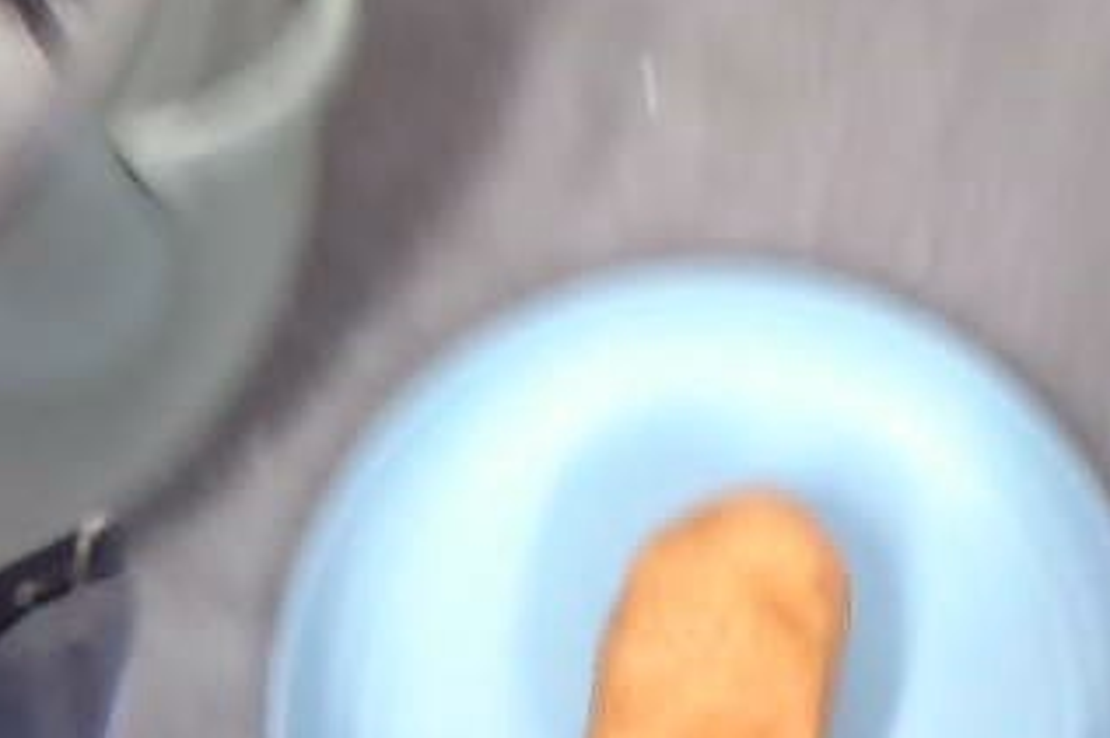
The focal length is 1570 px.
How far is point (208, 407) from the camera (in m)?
0.38
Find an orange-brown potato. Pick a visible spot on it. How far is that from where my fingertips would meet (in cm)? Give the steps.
Where the fingertips would meet: at (691, 565), depth ≈ 13.4 cm
Orange-brown potato: at (716, 669), depth ≈ 32.5 cm
Ahead = object depth − fingertip depth = 32.5 − 13.4 = 19.1 cm
Right of the fingertips ≈ 0.5 cm
Down from the fingertips ≈ 5.8 cm
Distance = √(ahead² + right² + down²) = √(19.1² + 0.5² + 5.8²) = 20.0 cm
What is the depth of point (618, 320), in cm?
40.0
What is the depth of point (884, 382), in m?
0.40
